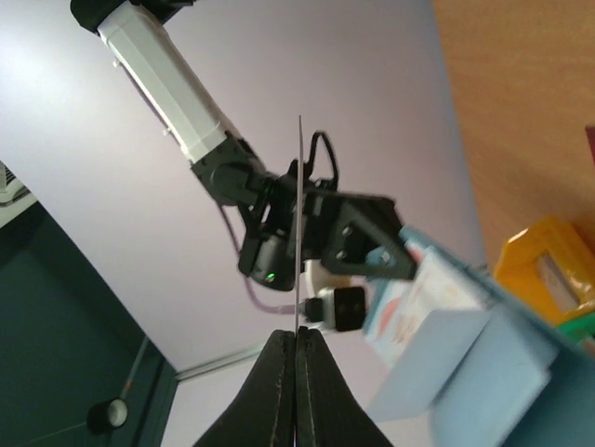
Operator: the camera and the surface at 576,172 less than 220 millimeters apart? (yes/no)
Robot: no
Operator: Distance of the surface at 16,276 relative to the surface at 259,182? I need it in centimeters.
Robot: 224.6 centimeters or so.
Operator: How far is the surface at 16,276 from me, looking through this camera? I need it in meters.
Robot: It's roughly 1.996 meters from the lens.
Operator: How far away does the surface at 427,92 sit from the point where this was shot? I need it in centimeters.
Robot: Roughly 72.1 centimeters from the viewpoint.
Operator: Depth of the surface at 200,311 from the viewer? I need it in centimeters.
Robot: The depth is 97.8 centimeters.
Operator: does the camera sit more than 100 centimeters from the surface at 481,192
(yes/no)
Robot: no
